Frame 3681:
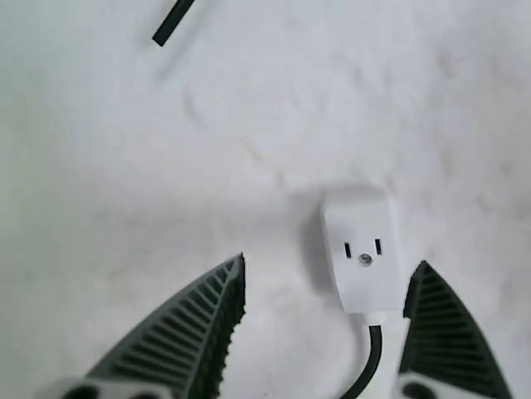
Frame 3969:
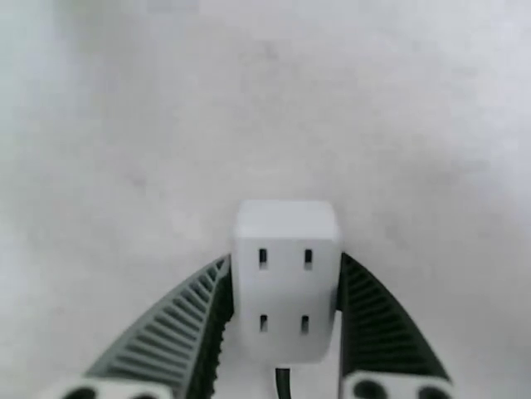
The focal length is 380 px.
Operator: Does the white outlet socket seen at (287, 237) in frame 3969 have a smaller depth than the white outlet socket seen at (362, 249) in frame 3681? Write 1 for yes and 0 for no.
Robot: 1
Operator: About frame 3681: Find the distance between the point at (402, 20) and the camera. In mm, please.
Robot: 135
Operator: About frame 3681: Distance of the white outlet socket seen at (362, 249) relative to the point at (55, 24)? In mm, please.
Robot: 148
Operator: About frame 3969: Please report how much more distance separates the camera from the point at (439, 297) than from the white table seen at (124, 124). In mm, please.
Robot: 25
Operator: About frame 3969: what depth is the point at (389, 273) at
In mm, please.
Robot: 122
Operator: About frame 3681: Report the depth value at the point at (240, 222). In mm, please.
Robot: 160
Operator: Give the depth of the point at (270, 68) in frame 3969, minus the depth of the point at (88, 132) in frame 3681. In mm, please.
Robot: -60
